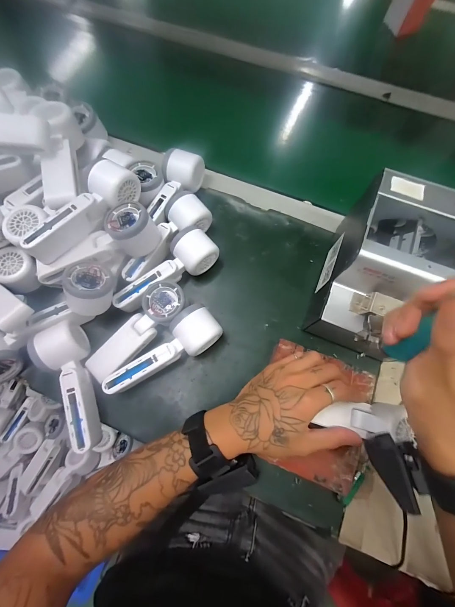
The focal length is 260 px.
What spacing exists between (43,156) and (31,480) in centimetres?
62.3

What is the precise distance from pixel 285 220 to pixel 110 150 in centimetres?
30.5

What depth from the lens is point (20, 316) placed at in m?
0.330

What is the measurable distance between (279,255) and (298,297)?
7.6cm

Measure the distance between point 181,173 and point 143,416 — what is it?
0.369 metres

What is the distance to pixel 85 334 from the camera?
38.6cm

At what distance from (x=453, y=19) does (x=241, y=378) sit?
89.0 centimetres

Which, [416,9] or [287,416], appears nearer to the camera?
[287,416]

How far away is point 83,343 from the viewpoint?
372 millimetres

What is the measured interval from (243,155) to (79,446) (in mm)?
826

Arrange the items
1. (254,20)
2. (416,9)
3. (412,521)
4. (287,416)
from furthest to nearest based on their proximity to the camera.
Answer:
(254,20), (416,9), (412,521), (287,416)

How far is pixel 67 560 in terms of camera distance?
0.258 meters

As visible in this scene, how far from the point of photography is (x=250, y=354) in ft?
1.265

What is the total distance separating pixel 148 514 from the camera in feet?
0.920

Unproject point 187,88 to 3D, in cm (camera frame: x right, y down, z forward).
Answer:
(-10.4, -55.5, 67.7)

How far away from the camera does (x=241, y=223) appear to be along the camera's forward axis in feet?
1.462

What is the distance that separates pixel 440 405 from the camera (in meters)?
0.195

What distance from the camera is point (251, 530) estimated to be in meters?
0.419

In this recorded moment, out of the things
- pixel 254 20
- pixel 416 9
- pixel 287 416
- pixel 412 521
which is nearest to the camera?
pixel 287 416

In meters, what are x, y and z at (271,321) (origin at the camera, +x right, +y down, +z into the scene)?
(0.067, 0.028, 0.398)

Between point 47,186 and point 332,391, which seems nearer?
point 332,391

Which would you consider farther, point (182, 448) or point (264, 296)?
point (264, 296)

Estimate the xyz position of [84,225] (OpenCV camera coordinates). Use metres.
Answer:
(-0.193, -0.105, 0.353)
